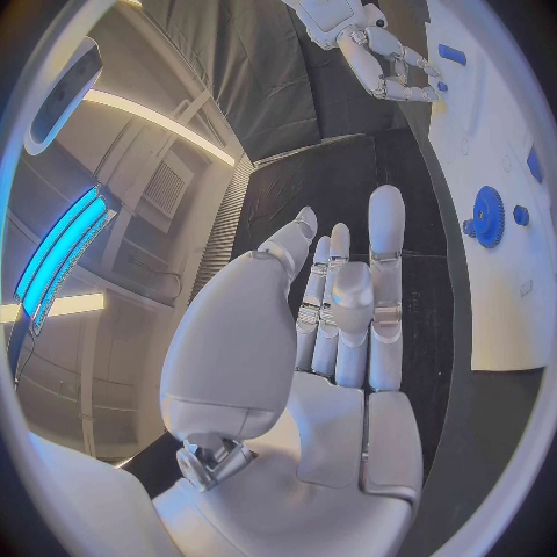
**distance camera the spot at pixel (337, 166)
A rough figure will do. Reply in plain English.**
The spot at pixel (337, 166) lies at roughly 94 cm from the camera.

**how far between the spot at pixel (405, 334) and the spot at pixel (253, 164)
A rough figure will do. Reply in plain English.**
The spot at pixel (405, 334) and the spot at pixel (253, 164) sit about 165 cm from each other.

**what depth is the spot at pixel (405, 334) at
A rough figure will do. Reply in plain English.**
From the viewpoint of this photo, the spot at pixel (405, 334) is 55 cm away.

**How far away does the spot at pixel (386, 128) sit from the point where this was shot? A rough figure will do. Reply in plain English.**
The spot at pixel (386, 128) sits 83 cm from the camera.

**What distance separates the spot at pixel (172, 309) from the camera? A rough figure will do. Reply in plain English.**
The spot at pixel (172, 309) lies at roughly 151 cm from the camera.

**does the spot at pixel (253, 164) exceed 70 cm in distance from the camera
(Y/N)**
Y.

